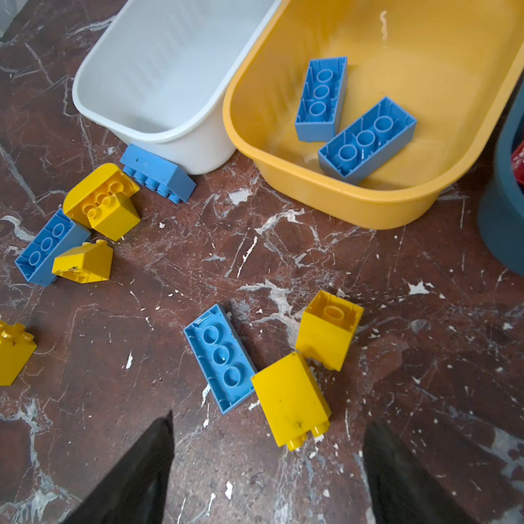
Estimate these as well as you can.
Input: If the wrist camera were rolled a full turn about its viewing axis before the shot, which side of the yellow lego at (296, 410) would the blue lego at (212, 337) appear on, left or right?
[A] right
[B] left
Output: B
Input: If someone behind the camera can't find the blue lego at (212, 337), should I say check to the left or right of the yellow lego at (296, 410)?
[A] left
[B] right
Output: A
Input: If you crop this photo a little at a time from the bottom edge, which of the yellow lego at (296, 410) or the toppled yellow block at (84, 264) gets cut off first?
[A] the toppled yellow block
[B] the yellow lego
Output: B
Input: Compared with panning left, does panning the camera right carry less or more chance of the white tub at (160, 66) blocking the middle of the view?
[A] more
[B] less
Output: B
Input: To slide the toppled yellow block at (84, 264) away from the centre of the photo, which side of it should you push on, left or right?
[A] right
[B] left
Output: A
